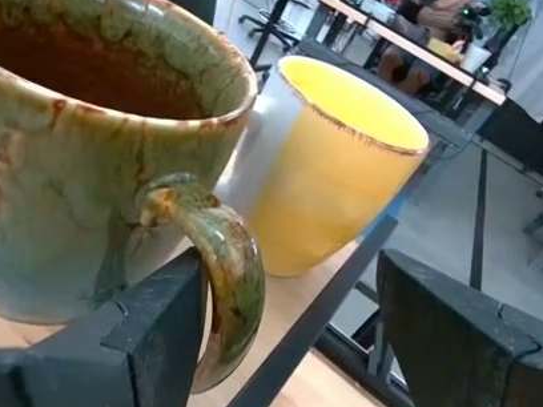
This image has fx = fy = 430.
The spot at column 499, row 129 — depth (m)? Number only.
4.428
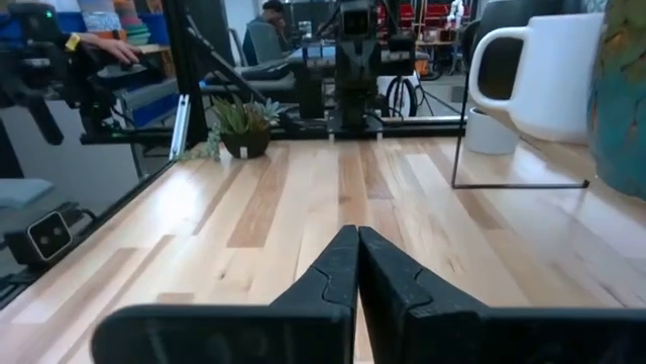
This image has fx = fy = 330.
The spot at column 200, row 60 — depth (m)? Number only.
0.741
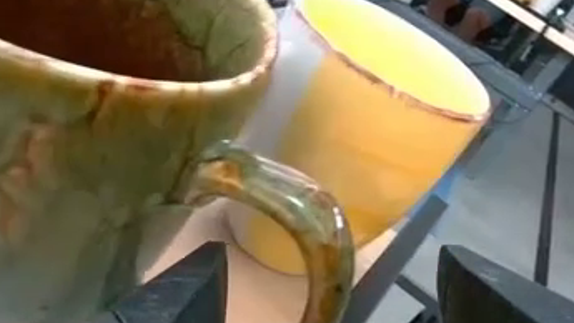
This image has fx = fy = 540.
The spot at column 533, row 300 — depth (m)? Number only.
0.076
